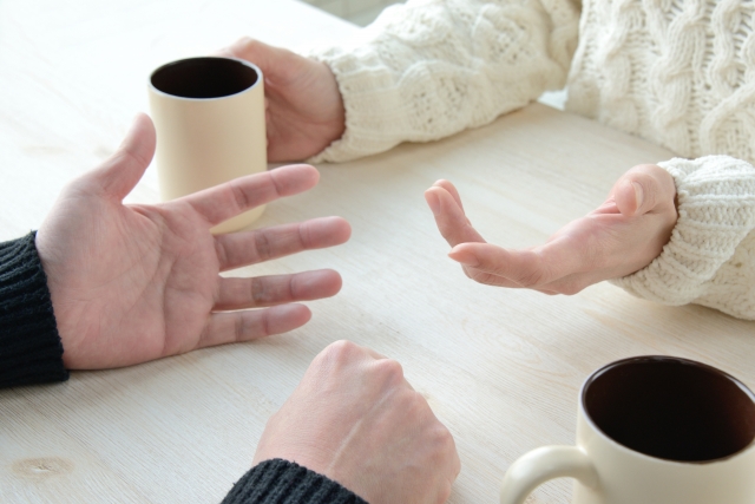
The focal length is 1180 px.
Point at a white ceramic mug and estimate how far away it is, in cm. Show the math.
Pixel: (208, 128)
Edges: (203, 57), (217, 231)
Apparent size = √((217 − 203)² + (231 − 57)²) = 175 px
Real size ≈ 11.8 cm
Depth = focal length × real size ÷ apparent size = 1180 × 11.8 ÷ 175 = 79.6 cm
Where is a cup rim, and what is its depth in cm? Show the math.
Pixel: (198, 58)
Edges: (146, 80), (262, 74)
Apparent size = √((262 − 146)² + (80 − 74)²) = 116 px
Real size ≈ 7.8 cm
Depth = focal length × real size ÷ apparent size = 1180 × 7.8 ÷ 116 = 79.3 cm
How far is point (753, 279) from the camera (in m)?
0.720
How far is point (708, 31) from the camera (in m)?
0.798
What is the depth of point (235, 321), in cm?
71.8
